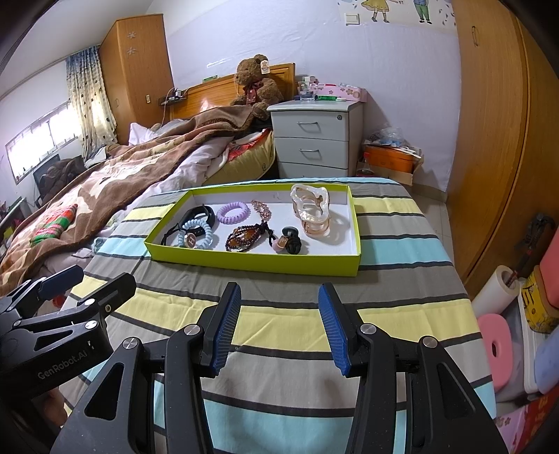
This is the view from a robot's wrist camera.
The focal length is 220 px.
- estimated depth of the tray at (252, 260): 9.0 in
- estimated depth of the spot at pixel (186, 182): 27.0 in
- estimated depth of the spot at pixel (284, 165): 43.9 in
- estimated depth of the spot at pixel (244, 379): 6.0 in
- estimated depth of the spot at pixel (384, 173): 40.7 in
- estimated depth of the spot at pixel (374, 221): 11.4 in
